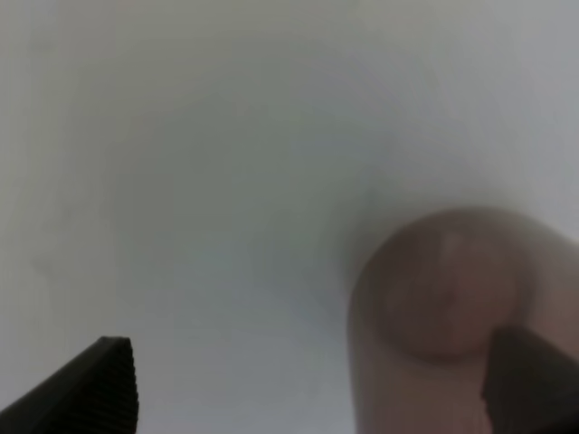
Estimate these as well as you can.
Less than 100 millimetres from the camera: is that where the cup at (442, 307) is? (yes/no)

No.

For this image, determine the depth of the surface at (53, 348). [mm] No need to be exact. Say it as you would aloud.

One hundred seventy-six millimetres.

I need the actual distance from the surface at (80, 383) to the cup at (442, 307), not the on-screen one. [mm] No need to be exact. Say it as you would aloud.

One hundred seven millimetres.

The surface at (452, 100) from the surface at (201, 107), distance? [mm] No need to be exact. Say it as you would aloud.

Seventy millimetres.

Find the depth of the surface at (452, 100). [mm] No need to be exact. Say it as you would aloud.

One hundred fifty-four millimetres.

